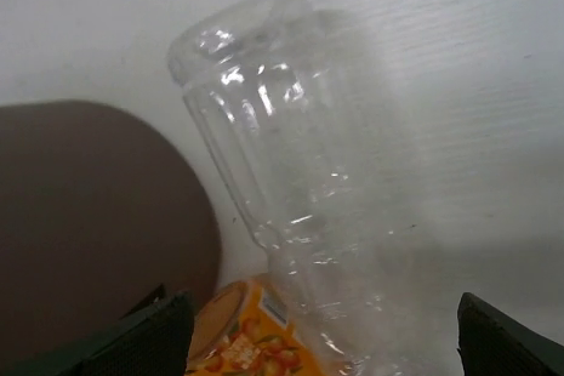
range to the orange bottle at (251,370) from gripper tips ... 0.093 m
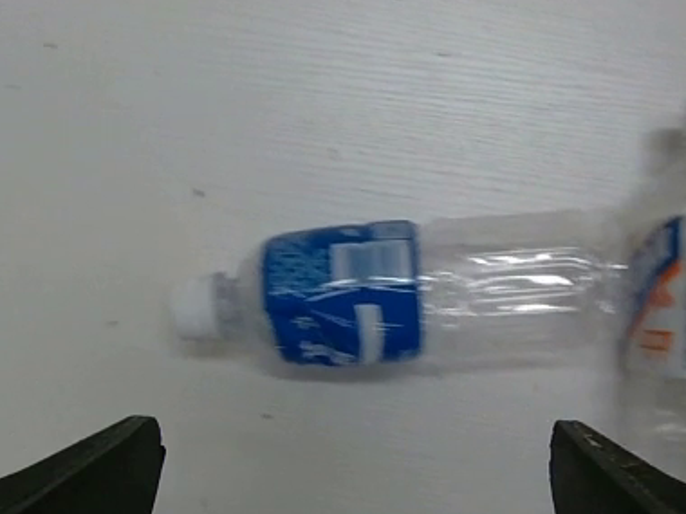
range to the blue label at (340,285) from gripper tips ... 0.164 m
